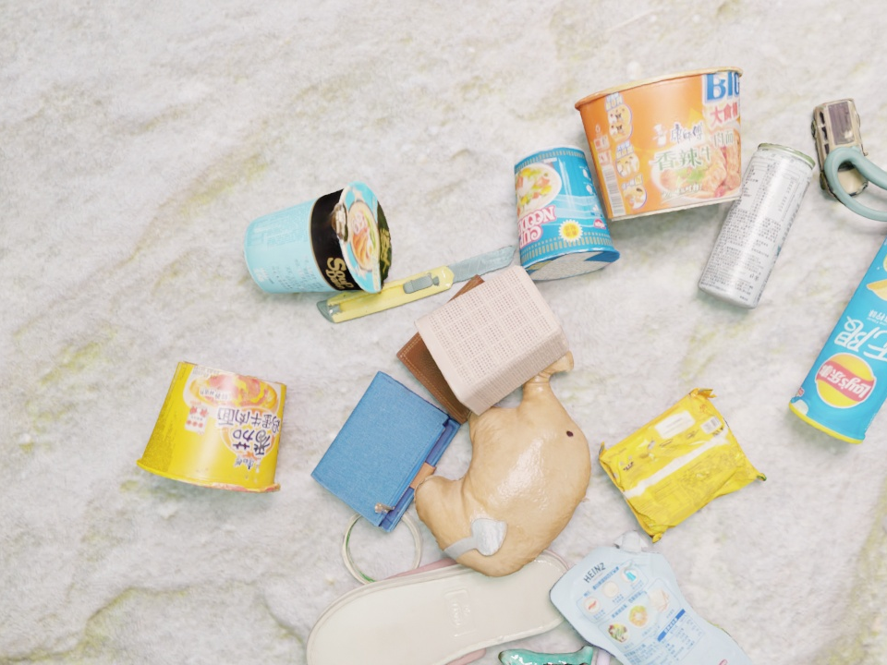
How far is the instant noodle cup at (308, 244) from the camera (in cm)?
84.8
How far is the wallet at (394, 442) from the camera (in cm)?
86.3
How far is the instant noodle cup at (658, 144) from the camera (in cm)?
76.5
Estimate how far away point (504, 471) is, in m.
0.775
